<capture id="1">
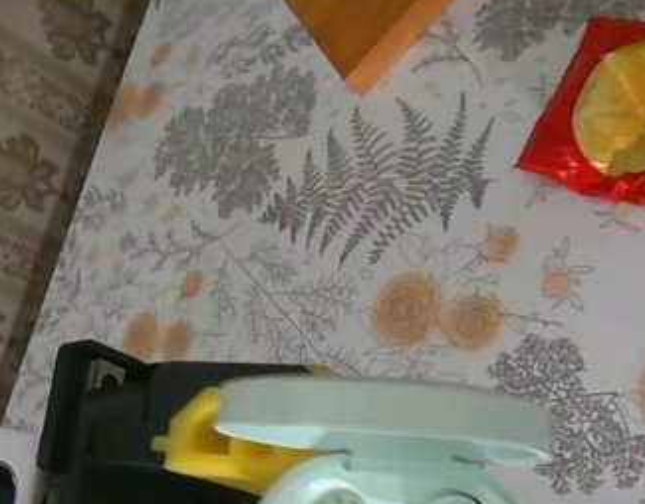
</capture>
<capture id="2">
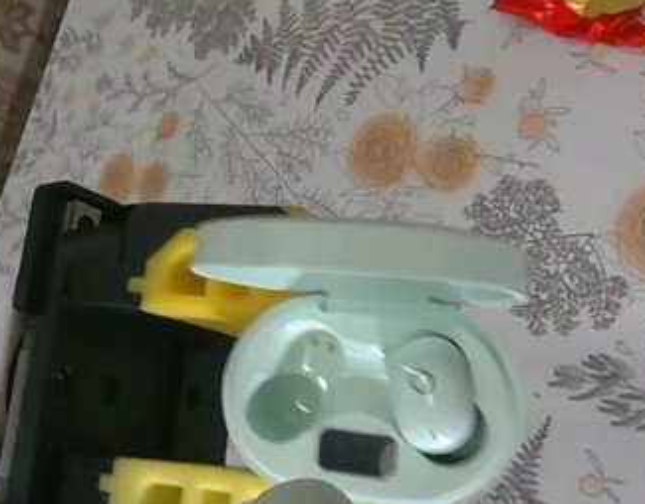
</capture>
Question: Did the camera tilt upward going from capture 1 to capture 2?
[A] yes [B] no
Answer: B

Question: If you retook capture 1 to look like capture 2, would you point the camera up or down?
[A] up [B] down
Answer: B

